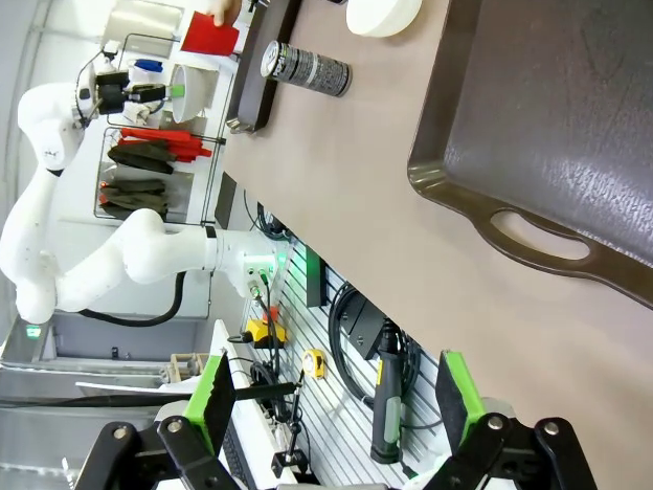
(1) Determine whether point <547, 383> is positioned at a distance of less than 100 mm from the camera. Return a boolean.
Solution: false
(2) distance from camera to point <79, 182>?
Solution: 3443 mm
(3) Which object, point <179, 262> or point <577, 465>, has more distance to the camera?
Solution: point <179, 262>
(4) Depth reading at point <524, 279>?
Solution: 258 mm
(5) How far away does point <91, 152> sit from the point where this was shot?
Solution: 3393 mm
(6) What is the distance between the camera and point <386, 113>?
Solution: 424 mm
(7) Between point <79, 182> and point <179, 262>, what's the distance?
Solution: 3519 mm
